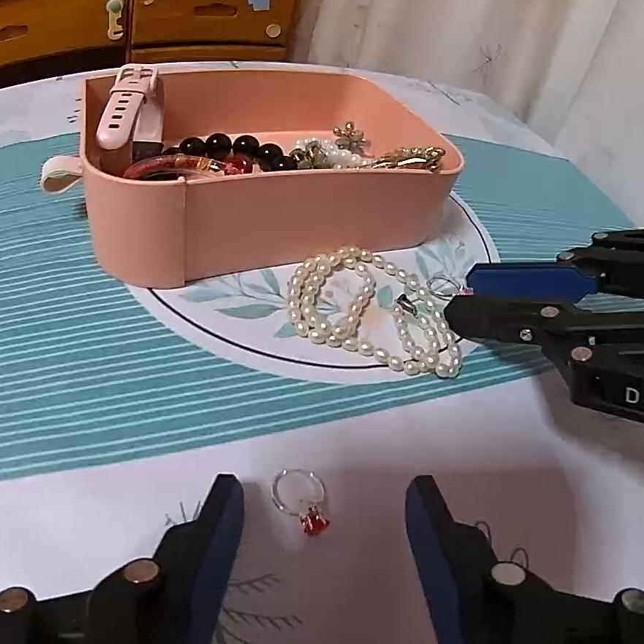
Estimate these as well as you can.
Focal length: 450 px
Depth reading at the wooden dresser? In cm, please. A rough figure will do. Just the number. 55
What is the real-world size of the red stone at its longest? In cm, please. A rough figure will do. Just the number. 2
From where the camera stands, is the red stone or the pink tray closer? red stone
